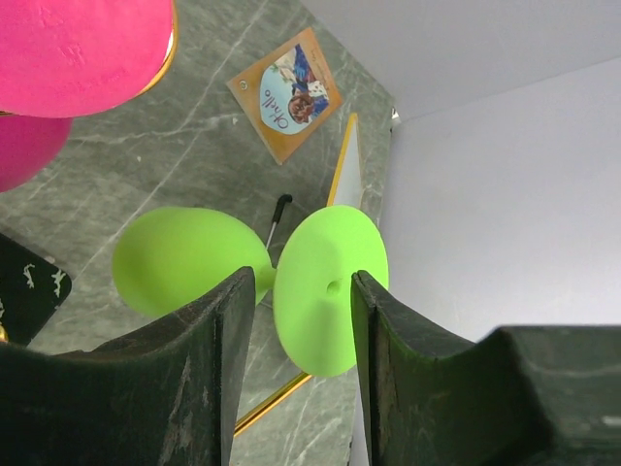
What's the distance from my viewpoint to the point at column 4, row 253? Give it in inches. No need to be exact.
12 inches
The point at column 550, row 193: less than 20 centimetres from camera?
no
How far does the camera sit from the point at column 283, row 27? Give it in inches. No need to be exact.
23 inches
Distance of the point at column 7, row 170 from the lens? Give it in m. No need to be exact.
0.17 metres
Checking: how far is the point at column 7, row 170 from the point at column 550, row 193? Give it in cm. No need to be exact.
64 centimetres
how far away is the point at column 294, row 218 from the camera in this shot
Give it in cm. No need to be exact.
56 centimetres
